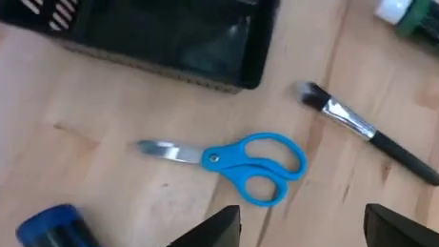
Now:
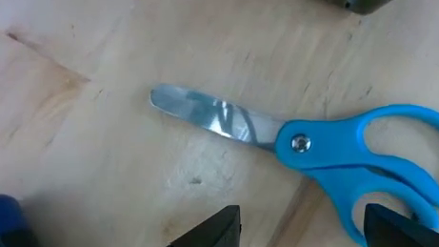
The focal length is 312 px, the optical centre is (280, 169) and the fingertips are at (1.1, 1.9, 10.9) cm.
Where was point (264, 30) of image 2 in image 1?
[189, 106]
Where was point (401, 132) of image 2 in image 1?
[263, 145]
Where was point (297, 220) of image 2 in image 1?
[219, 196]
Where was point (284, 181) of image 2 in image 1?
[209, 178]
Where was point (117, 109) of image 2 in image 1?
[118, 155]
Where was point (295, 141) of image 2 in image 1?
[211, 157]
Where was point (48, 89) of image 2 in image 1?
[79, 149]
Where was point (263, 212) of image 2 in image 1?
[201, 194]
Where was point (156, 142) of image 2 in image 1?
[141, 169]
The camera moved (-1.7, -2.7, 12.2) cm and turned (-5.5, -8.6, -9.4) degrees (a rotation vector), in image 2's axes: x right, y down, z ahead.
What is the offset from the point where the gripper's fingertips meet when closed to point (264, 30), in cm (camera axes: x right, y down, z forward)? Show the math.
Same point in image 1: (189, 106)
Lens distortion: small
Corrected for the turn = (189, 106) rotated by (5.5, 8.6, 9.4) degrees = (250, 66)
Shift in y = 66 − 30 = 36 px
Pixels from centre = 66 − 169 = -103 px
Depth = (focal length × move down − pixels from centre × move ahead) ÷ shift = (312 × (-2.7) − (-103) × 12.2) ÷ 36 = (-842.4 − (-1256.6)) ÷ 36 = 414.2 ÷ 36 = 11.5 cm
Right of the camera = (x − centre x) × depth ÷ focal length = (264 − 280) × 11.5 ÷ 312 = -0.6 cm
Down from the camera = (y − centre y) × depth ÷ focal length = (30 − 169) × 11.5 ÷ 312 = -5.1 cm
From the fingertips = (right, down, depth) − fingertips = (-0.6, -5.1, 11.5) − (1.1, 1.9, 10.9) = (-1.7, -7.0, 0.6) cm
Between the fingers? no
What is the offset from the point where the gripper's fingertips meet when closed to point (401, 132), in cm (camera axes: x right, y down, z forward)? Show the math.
Same point in image 1: (263, 145)
Lens distortion: small
Corrected for the turn = (263, 145) rotated by (5.5, 8.6, 9.4) degrees = (317, 116)
Shift in x = 317 − 401 = -84 px
Pixels from centre = 317 − 280 = 37 px
Depth = (focal length × move right − pixels from centre × move ahead) ÷ shift = (312 × (-1.7) − 37 × 12.2) ÷ (-84) = (-530.4 − 451.4) ÷ (-84) = -981.8 ÷ (-84) = 11.7 cm
Right of the camera = (x − centre x) × depth ÷ focal length = (401 − 280) × 11.7 ÷ 312 = 4.5 cm
Down from the camera = (y − centre y) × depth ÷ focal length = (132 − 169) × 11.7 ÷ 312 = -1.4 cm
From the fingertips = (right, down, depth) − fingertips = (4.5, -1.4, 11.7) − (1.1, 1.9, 10.9) = (3.4, -3.3, 0.8) cm
Between the fingers? no
